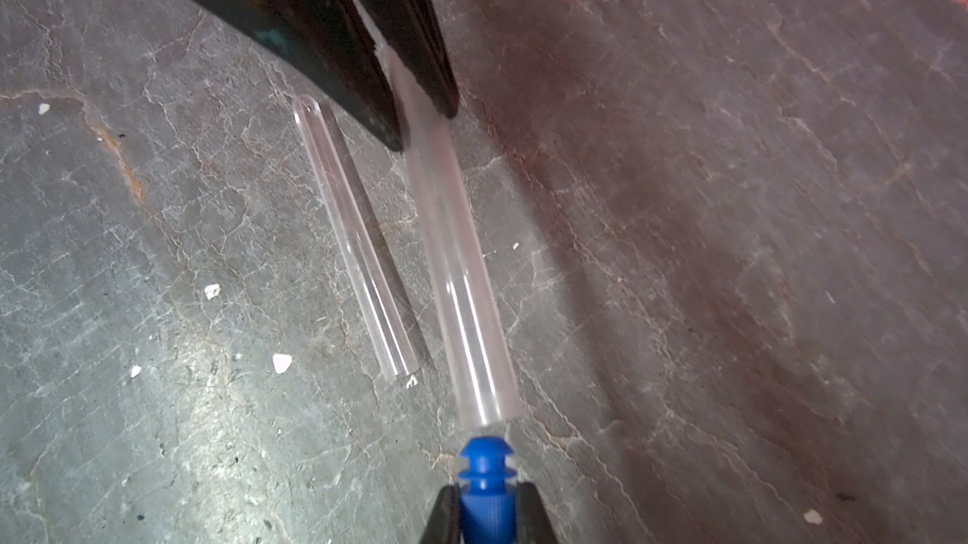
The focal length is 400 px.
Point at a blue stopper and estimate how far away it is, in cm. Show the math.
Location: (484, 489)
Edges: (461, 493), (514, 493)
Size in the image = 514 − 461 = 53 px
Physical size ≈ 1.2 cm
Depth = focal length × physical size ÷ size in the image = 400 × 1.2 ÷ 53 = 9.1 cm
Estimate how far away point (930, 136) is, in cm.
23.2
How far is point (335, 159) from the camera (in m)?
0.20
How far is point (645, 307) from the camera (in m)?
0.20
